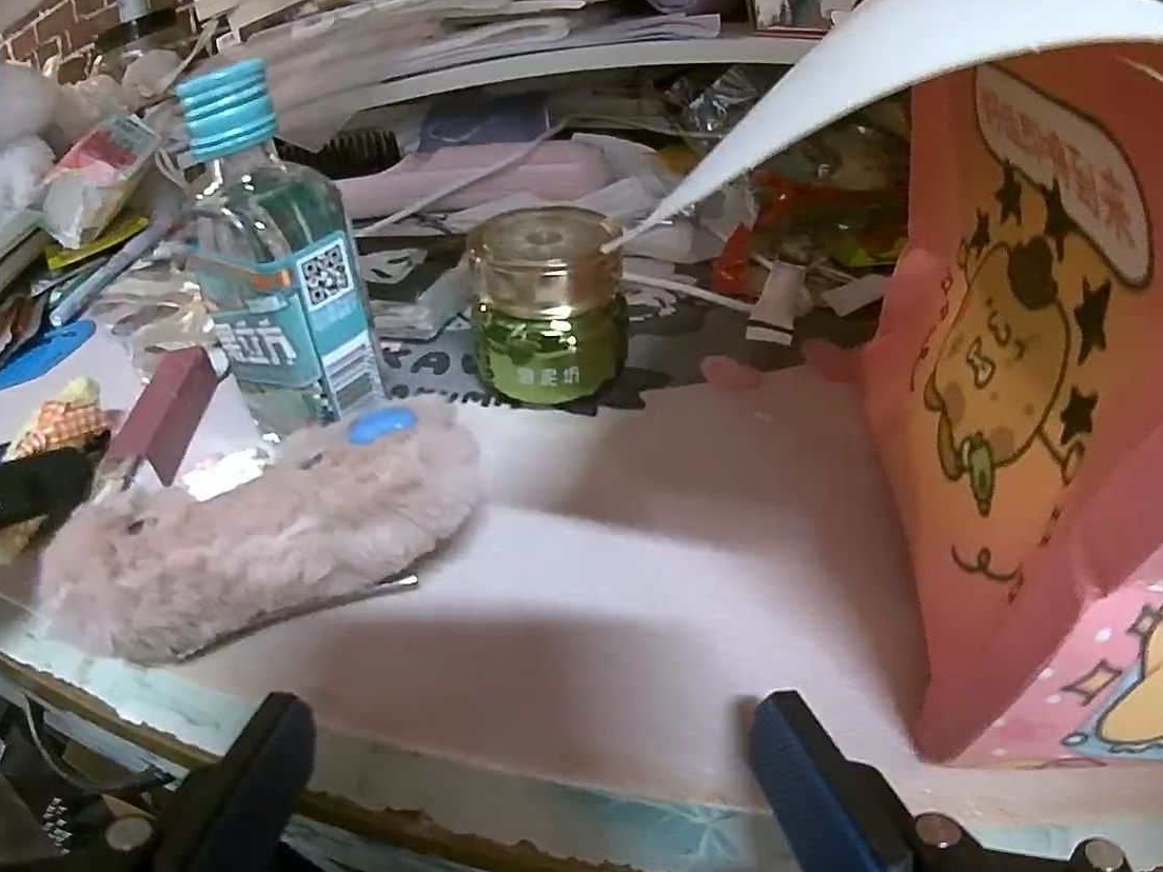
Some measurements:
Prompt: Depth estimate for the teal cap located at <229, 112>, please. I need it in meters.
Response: Around 0.106 meters.

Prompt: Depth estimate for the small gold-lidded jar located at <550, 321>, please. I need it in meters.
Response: Around 0.170 meters.

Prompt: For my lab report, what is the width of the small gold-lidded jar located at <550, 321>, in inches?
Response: I'd estimate 1.7 inches.

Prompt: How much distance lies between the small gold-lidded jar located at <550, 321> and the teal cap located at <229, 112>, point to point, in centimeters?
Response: That's roughly 10.0 centimeters.

